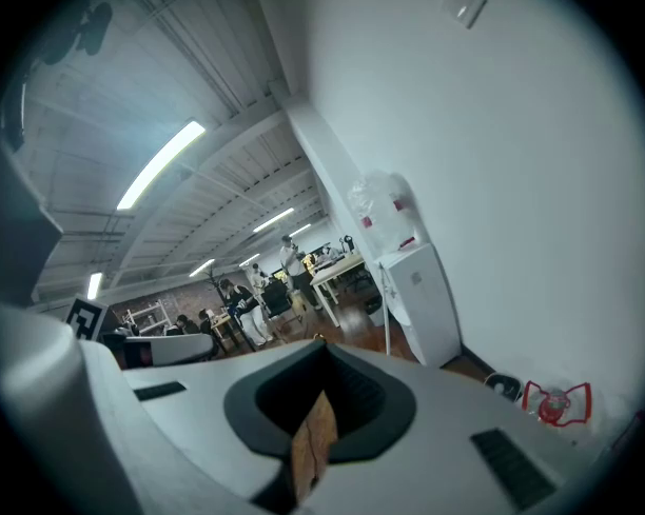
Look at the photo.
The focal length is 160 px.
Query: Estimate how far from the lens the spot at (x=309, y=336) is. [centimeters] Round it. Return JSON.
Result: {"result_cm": 237}
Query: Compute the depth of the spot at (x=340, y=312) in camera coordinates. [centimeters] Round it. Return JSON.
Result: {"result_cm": 269}
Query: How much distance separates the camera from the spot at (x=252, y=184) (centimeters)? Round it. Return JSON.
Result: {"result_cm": 308}
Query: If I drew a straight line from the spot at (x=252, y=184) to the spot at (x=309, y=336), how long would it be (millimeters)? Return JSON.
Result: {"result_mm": 3169}
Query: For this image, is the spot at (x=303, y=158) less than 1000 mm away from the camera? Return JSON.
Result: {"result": false}
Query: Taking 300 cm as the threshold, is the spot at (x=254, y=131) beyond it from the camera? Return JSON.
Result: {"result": false}
